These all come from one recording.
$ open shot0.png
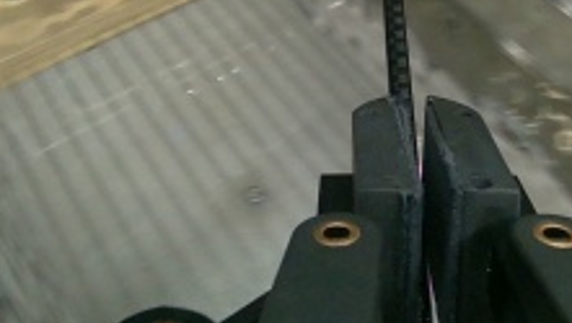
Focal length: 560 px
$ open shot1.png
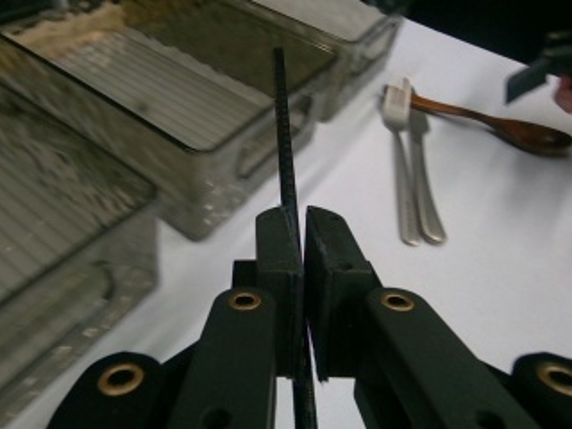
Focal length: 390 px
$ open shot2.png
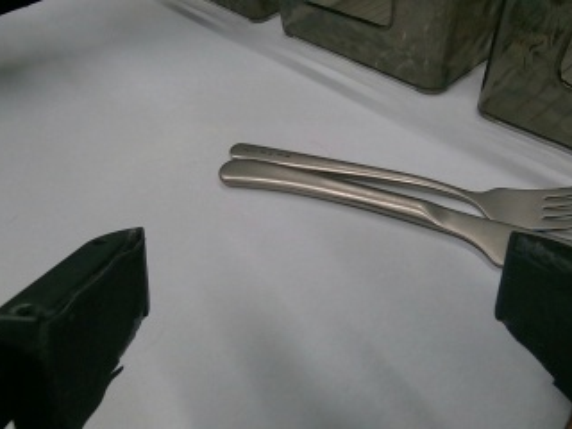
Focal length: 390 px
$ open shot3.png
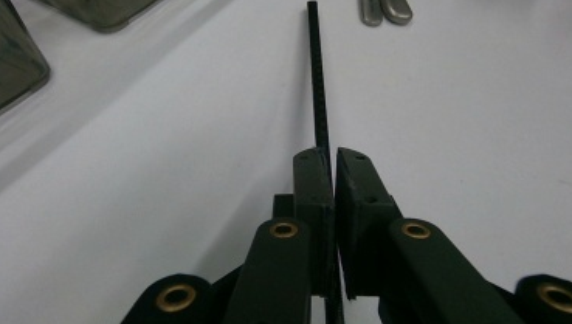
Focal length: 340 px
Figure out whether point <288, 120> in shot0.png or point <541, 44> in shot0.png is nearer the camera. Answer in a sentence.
It looks like point <541, 44> in shot0.png is nearer.

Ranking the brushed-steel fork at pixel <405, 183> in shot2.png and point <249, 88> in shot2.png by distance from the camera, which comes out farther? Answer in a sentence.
Point <249, 88> in shot2.png is further away.

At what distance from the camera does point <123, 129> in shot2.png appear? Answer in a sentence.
Its depth is about 26 centimetres.

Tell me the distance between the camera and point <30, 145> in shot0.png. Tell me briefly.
Depth: 25 centimetres.

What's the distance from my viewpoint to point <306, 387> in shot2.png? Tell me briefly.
Around 13 centimetres.

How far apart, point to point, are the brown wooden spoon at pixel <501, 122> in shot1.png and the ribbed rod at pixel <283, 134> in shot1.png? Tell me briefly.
Just about 32 centimetres.

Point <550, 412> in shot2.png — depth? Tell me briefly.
Maybe 12 centimetres.

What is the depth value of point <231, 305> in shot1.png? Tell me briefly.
Depth: 7 centimetres.

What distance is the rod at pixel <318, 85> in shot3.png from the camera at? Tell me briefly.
Estimated at 15 centimetres.

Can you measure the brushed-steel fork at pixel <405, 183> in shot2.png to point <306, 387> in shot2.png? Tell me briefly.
Roughly 10 centimetres.

